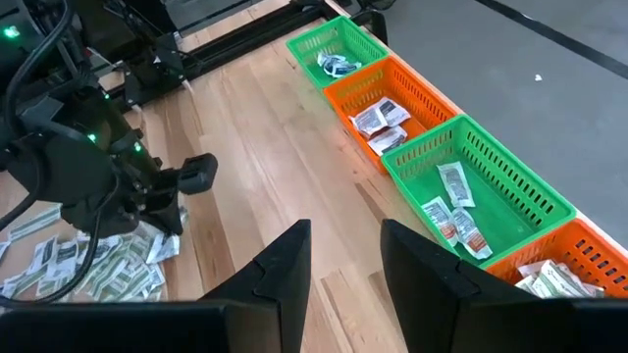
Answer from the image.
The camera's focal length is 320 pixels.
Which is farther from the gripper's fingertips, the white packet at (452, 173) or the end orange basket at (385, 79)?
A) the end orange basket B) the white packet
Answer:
A) the end orange basket
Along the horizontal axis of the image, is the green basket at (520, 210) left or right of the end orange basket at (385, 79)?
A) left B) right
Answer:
B) right
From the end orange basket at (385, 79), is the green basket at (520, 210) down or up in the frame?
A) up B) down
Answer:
B) down
